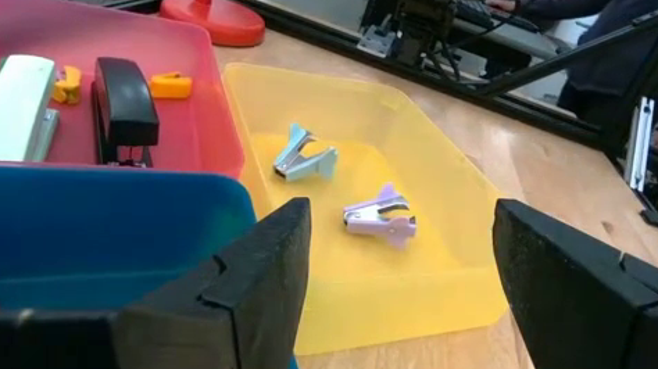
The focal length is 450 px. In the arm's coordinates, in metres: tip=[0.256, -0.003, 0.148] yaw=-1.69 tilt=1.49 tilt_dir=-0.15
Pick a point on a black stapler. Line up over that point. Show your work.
Black stapler: at (125, 110)
Going straight down, the gripper lands: below the picture
Gap right in the picture ≈ -0.142 m
Gap up in the picture ≈ 0.183 m
Picture right, in the arm's axes = (cos(yaw), sin(yaw)) = (cos(-1.69), sin(-1.69)) = (-0.119, -0.993)
Picture up, in the arm's axes = (-sin(yaw), cos(yaw)) = (0.993, -0.119)
Move = gap right × picture right + gap up × picture up = -0.142 × (-0.119, -0.993) + 0.183 × (0.993, -0.119) = (0.199, 0.119) m
New position = tip + move = (0.256, -0.003) + (0.199, 0.119) = (0.455, 0.116) m
Distance to move = √(0.199² + 0.119²) = 0.232 m
Lined up already (within 0.02 m)? 0.232 ≥ 0.02, so no
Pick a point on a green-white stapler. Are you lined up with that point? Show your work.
Green-white stapler: at (13, 107)
Going straight down, the gripper lands: below the picture
Gap right in the picture ≈ -0.202 m
Gap up in the picture ≈ 0.165 m
Picture right, in the arm's axes = (cos(yaw), sin(yaw)) = (cos(-1.69), sin(-1.69)) = (-0.119, -0.993)
Picture up, in the arm's axes = (-sin(yaw), cos(yaw)) = (0.993, -0.119)
Move = gap right × picture right + gap up × picture up = -0.202 × (-0.119, -0.993) + 0.165 × (0.993, -0.119) = (0.188, 0.181) m
New position = tip + move = (0.256, -0.003) + (0.188, 0.181) = (0.444, 0.178) m
Distance to move = √(0.188² + 0.181²) = 0.261 m
Lined up (within 0.02 m)? 0.261 ≥ 0.02, so no
